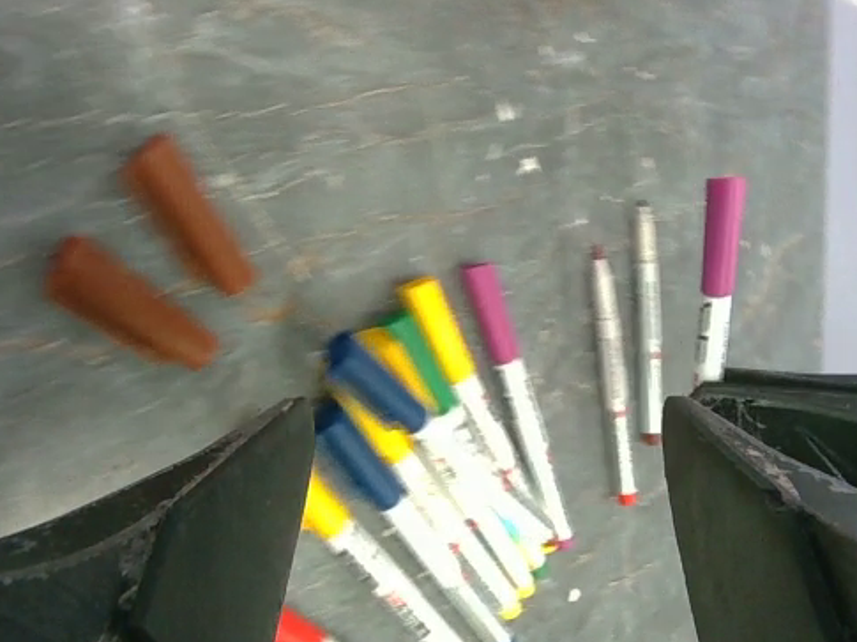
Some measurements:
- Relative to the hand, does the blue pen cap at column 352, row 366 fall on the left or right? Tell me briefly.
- Left.
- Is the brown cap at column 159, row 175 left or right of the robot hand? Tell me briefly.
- Left.
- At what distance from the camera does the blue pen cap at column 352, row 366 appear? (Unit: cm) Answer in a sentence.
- The blue pen cap at column 352, row 366 sits about 19.1 cm away.
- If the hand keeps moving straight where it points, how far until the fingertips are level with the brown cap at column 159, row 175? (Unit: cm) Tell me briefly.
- Roughly 4.7 cm ahead of the tips.
